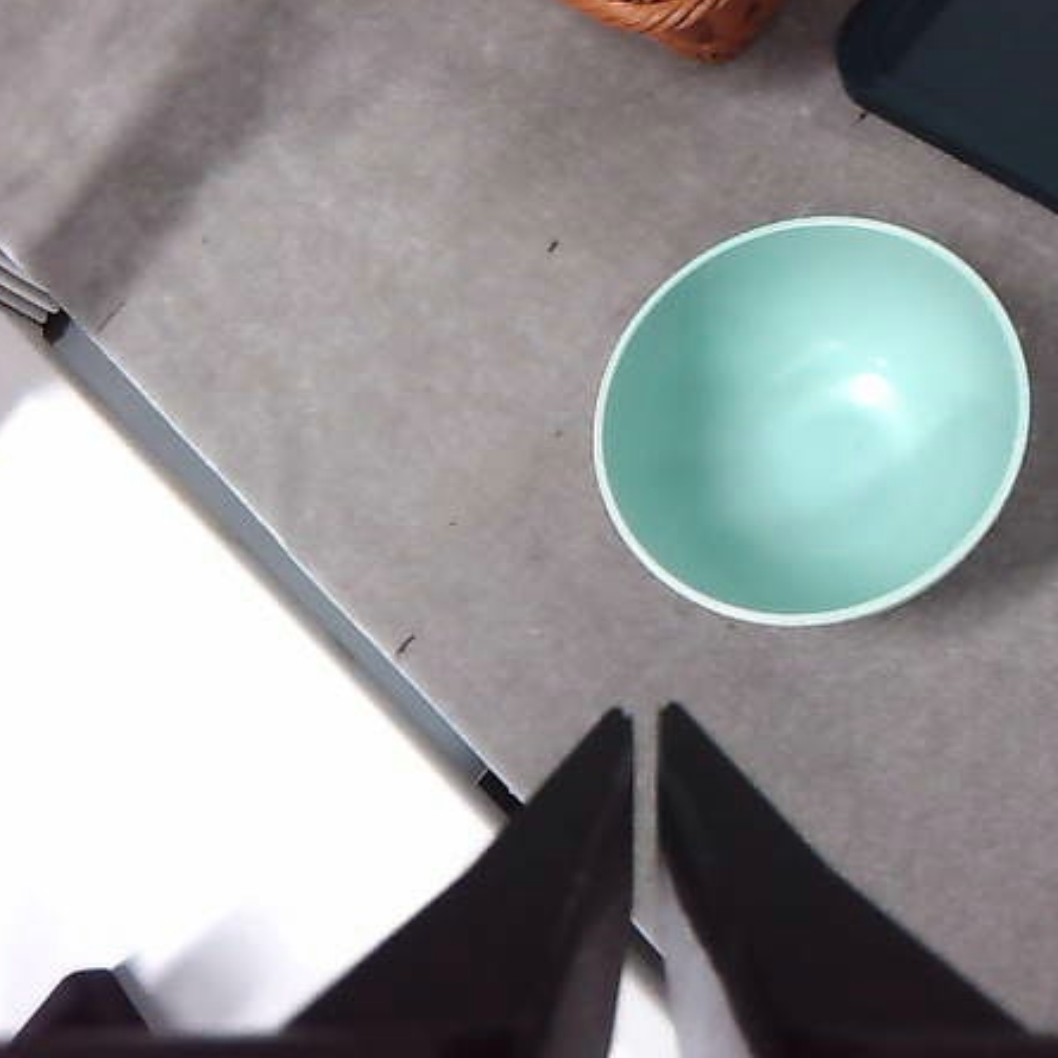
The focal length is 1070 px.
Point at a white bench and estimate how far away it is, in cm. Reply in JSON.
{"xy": [98, 702], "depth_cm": 40.6}
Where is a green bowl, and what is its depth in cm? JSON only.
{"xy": [811, 417], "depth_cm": 34.5}
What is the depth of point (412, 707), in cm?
36.6
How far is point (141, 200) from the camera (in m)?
0.489
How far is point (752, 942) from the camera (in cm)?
7.5
